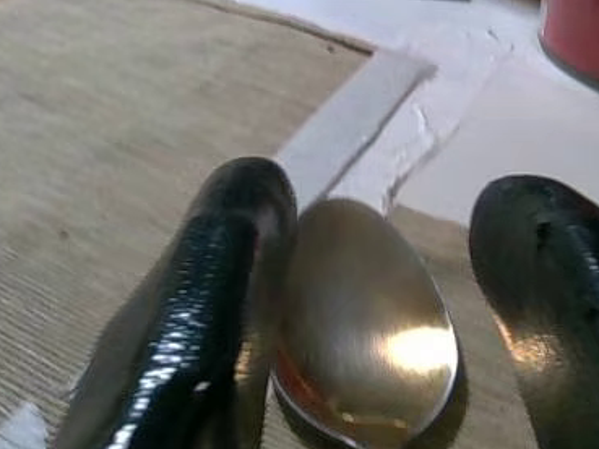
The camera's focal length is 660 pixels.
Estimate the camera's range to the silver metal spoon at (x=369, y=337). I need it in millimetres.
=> The depth is 142 mm.
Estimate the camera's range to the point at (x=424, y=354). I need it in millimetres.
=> The depth is 138 mm.
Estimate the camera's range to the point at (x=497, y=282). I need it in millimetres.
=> The depth is 105 mm.
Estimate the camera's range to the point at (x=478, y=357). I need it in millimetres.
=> The depth is 144 mm.
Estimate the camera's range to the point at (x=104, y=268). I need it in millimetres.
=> The depth is 162 mm.
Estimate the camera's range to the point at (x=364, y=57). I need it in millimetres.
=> The depth is 261 mm.
